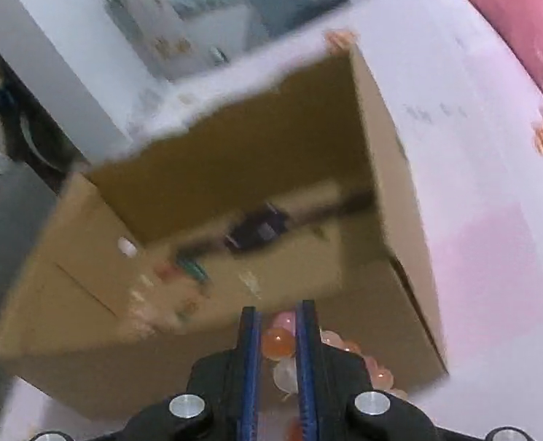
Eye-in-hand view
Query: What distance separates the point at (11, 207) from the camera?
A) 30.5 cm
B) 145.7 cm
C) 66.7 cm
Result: B
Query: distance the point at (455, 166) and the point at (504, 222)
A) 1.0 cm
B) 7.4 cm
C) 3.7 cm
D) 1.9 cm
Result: B
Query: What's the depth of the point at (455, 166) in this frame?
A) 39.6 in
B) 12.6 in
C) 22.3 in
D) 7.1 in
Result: B
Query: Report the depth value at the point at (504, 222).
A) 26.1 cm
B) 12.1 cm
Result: A
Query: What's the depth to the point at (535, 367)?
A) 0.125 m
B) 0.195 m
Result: B
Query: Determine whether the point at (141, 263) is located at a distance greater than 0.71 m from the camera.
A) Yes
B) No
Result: B
